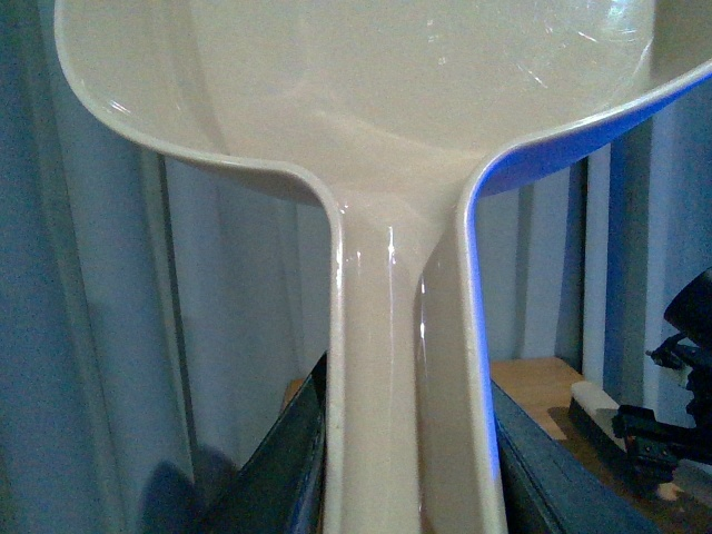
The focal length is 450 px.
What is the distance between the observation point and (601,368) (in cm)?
75.7

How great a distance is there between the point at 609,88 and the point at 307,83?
116 mm

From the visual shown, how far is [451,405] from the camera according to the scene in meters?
0.078

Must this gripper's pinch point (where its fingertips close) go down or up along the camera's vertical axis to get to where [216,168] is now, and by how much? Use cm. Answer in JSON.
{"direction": "up", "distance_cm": 4.5}

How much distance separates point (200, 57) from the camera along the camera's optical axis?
0.188 meters

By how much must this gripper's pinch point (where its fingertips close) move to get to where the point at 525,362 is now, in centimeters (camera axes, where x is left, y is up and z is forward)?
(-28.8, -13.4, 67.2)

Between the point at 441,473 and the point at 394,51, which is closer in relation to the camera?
the point at 441,473

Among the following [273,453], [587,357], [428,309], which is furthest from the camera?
[587,357]

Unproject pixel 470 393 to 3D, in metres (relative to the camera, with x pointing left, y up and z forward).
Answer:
(-0.019, -0.020, 0.072)

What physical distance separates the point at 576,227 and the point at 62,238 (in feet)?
2.566

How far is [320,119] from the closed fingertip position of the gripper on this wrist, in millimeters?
116

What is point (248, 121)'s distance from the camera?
0.181 metres

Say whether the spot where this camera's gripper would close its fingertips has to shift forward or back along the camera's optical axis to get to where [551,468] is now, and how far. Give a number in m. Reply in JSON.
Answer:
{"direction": "back", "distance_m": 0.032}

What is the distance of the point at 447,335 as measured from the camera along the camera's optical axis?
0.082 m

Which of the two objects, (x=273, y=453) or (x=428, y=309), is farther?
(x=428, y=309)

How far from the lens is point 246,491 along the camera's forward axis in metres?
0.063

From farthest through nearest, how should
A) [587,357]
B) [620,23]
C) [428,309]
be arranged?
[587,357]
[620,23]
[428,309]

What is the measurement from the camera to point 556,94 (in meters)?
0.164

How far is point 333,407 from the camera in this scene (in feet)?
0.246

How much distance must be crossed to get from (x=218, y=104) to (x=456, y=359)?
155 mm

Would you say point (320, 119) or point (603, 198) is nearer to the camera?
point (320, 119)

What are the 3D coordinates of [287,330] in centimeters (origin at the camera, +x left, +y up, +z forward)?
(11.6, -9.8, 75.6)

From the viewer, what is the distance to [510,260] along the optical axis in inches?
30.03

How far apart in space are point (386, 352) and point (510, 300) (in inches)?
29.06

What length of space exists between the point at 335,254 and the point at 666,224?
0.767 meters

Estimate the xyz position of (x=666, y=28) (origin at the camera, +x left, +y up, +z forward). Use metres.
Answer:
(-0.111, 0.087, 0.157)

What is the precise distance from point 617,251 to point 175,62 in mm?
756
